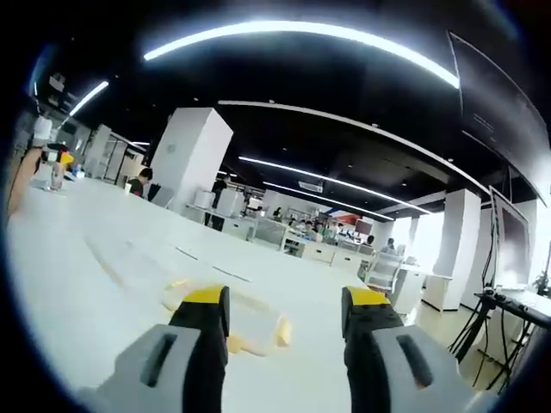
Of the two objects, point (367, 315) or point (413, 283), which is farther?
point (413, 283)

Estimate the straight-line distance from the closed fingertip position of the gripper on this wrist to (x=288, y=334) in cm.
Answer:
20.5

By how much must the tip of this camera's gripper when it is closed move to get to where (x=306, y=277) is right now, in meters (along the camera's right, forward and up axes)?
(0.072, 0.537, -0.205)

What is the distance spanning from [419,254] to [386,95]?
4.480 metres

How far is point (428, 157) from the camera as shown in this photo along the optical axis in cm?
265.6

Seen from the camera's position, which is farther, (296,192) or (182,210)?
(296,192)

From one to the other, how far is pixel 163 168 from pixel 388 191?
18.576 ft

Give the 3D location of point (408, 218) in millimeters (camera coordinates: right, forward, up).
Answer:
(3947, 4812, -258)

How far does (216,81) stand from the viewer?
241.7 centimetres

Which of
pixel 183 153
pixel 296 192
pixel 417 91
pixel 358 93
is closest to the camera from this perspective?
pixel 417 91

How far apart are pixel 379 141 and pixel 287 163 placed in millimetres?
2559

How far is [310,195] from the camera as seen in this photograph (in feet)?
16.304

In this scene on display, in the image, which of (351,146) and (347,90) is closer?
(347,90)

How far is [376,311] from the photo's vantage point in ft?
0.244

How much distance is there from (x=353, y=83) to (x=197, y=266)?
271.2 centimetres

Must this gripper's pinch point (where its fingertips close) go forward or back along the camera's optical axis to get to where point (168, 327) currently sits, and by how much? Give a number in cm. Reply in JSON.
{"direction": "back", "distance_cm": 7.2}

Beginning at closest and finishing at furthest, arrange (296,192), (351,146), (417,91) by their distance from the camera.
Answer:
1. (417,91)
2. (351,146)
3. (296,192)

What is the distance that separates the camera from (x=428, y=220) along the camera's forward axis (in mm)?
4414

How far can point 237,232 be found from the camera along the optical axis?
252.6cm

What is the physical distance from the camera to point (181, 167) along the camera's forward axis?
2805 millimetres

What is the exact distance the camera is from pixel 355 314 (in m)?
0.075

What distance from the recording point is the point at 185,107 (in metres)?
3.057

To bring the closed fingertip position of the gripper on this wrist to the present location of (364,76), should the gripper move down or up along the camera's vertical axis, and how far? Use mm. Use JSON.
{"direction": "up", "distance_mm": 1824}

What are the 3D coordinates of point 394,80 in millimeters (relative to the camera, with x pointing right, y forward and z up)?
(1430, 1571, 1683)

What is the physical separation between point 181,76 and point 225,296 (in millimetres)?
3786

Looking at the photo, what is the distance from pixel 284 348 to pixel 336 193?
5050mm

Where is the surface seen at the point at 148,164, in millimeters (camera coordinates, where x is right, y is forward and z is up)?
(-2896, 2989, 966)
